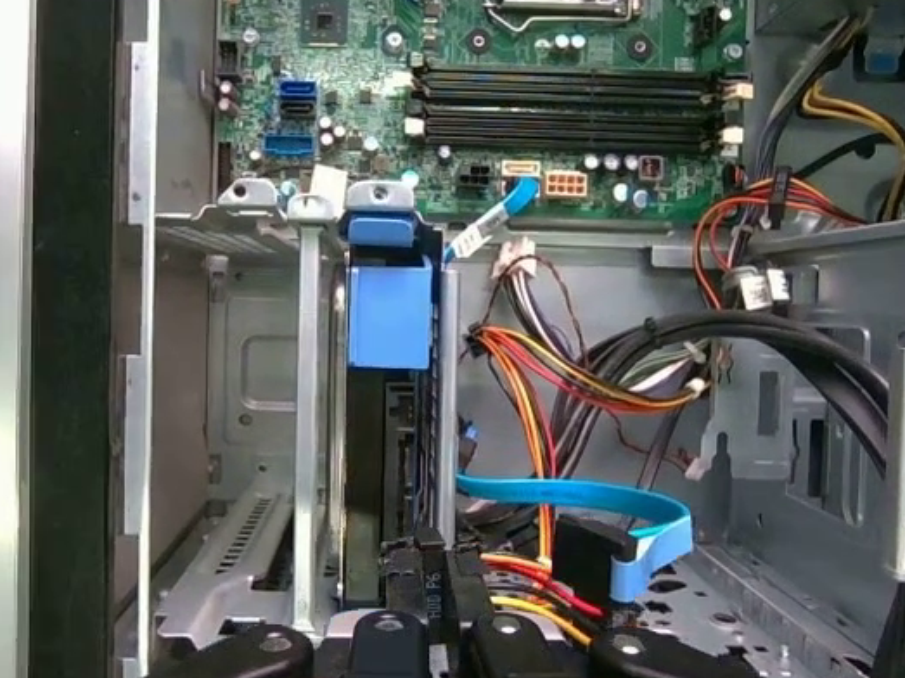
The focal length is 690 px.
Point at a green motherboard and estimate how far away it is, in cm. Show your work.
Position in the image: (449, 42)
Edge pixels: (220, 57), (744, 57)
Size in pixels = 744 - 220 = 524 px
Actual size ≈ 24.6 cm
Depth = focal length · actual size / size in pixels = 690 · 24.6 / 524 = 32.4 cm
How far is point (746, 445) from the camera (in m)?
0.28
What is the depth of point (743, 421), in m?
0.28
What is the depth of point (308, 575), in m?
0.18
